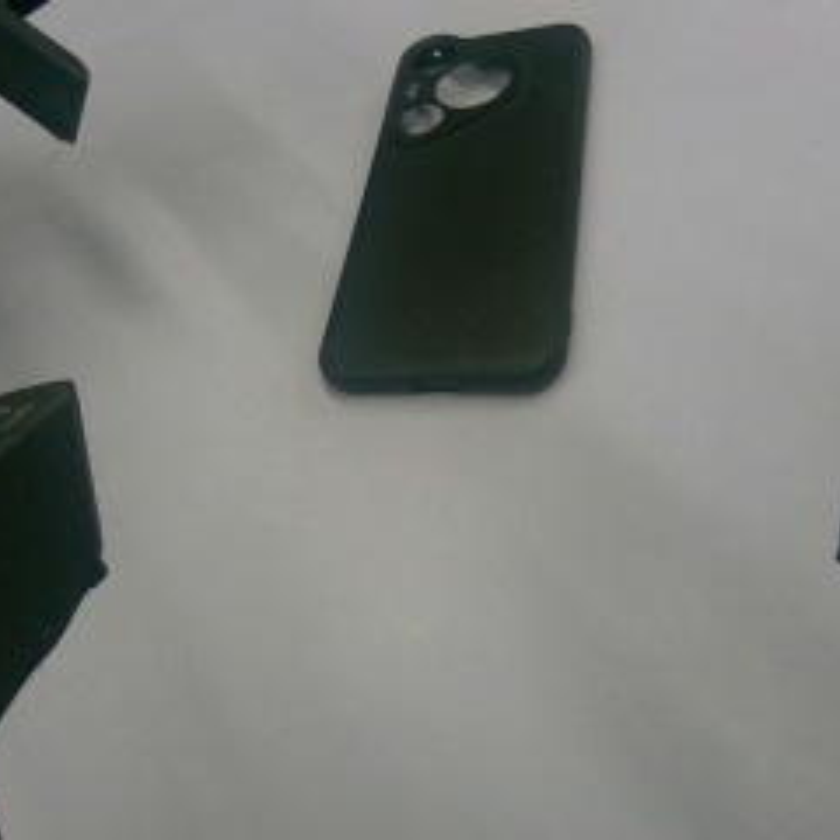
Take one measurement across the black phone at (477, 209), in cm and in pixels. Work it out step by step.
True size: about 7.7 cm
Edges: (360, 200), (576, 217)
Size in the image = sqrt((576 - 360)^2 + (217 - 200)^2) = 217 px
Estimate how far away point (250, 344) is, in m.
0.263
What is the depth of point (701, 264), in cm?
23.0
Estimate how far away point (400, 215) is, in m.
0.261
